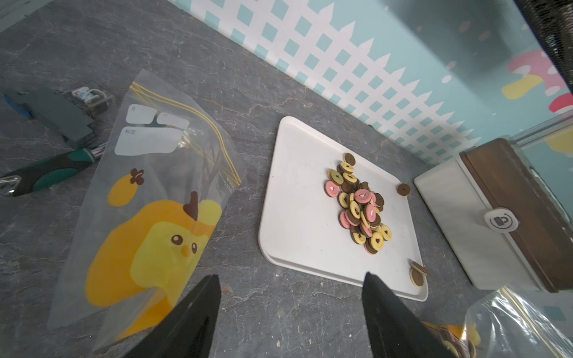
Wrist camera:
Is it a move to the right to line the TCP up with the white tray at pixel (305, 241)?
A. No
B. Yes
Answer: B
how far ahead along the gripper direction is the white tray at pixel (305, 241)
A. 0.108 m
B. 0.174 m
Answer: B
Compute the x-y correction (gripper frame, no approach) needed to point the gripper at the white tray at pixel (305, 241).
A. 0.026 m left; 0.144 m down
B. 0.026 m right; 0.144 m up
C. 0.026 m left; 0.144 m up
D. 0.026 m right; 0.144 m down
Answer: D
